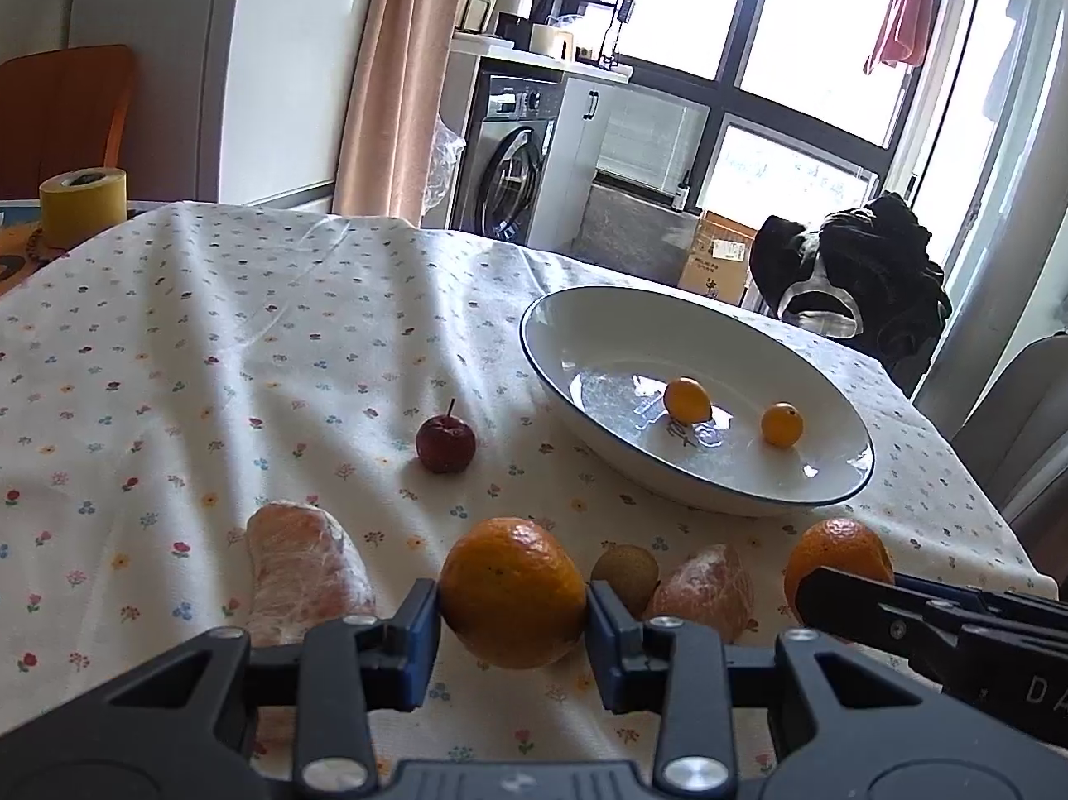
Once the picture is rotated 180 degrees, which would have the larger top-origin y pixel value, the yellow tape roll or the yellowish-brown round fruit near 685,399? the yellow tape roll
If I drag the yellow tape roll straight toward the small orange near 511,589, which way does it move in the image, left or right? right
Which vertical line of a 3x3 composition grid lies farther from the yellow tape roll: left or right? right
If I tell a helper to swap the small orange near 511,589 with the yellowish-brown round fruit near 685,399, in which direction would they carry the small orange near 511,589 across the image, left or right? right
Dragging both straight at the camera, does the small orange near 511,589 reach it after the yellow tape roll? no
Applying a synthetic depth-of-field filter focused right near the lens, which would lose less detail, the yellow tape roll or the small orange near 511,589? the small orange
